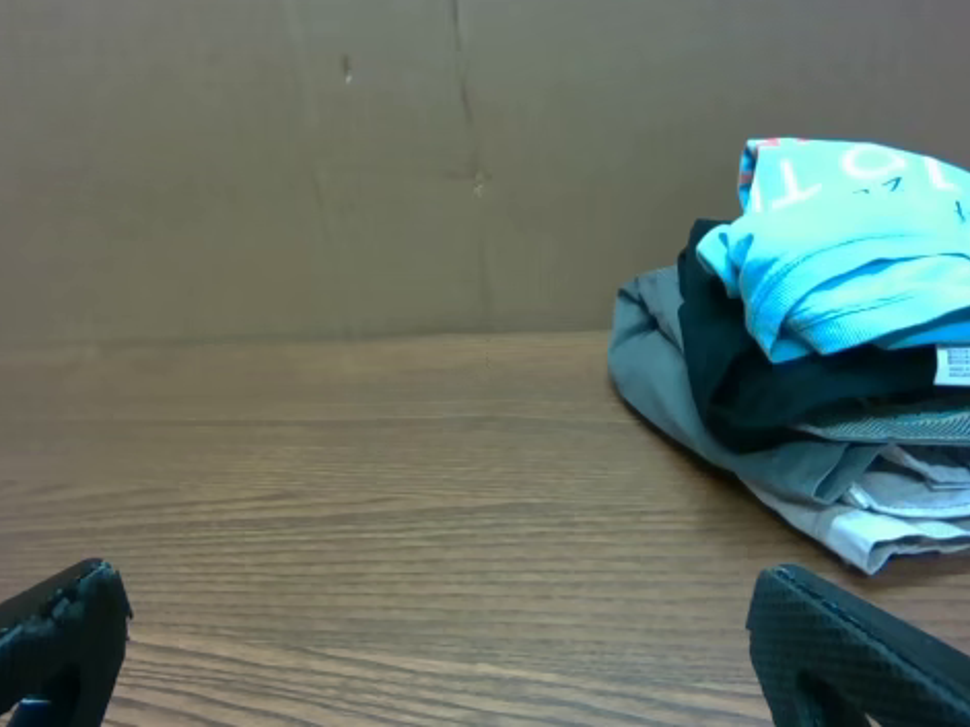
Left/right offset of the light blue T-shirt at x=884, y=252 with respect to the end effector? Reply in plain English.
21.5 cm to the right to line up with the light blue T-shirt.
If the hand keeps moving straight where it points, how far until the fingertips are level with the white tag at x=966, y=363? Tell me briefly.
20.0 cm ahead.
Does the white tag at x=966, y=363 appear on the right-hand side relative to the gripper? Reply YES or NO.
YES.
